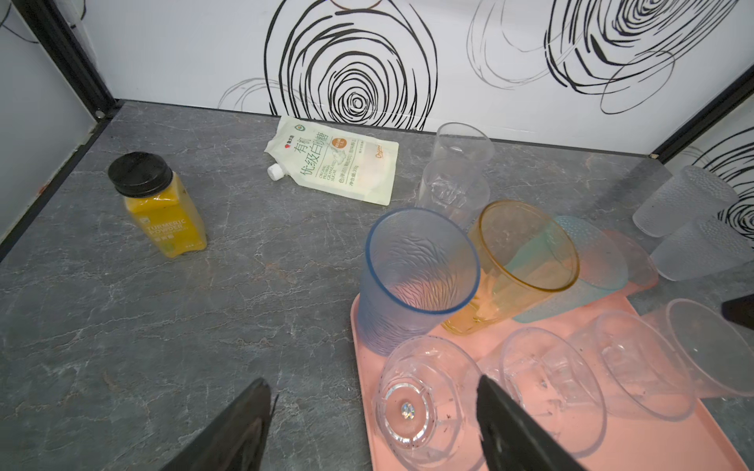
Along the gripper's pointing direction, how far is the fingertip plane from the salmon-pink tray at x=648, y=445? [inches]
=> 3.6 in
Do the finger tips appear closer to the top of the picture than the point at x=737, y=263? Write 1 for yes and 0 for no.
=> 0
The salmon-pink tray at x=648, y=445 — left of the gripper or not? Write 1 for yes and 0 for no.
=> 0
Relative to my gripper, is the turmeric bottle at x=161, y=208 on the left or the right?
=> left
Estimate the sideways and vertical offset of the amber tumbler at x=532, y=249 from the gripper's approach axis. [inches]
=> 5.8 in to the right; 1.1 in down
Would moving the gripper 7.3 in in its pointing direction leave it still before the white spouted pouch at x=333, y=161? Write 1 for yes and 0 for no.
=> 1
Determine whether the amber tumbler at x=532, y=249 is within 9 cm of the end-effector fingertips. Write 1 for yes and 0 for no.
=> 0
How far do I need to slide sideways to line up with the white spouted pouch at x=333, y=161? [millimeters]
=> 59 mm to the left
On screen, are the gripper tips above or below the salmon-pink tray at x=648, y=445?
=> above
